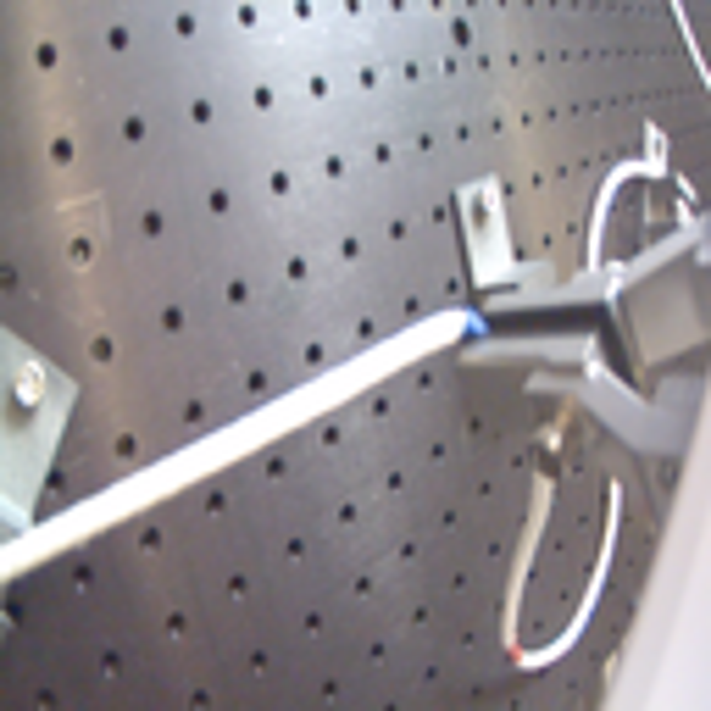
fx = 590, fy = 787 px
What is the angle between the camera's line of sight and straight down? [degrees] 35
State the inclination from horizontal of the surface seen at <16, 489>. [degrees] 4
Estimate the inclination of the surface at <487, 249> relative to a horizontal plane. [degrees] 1
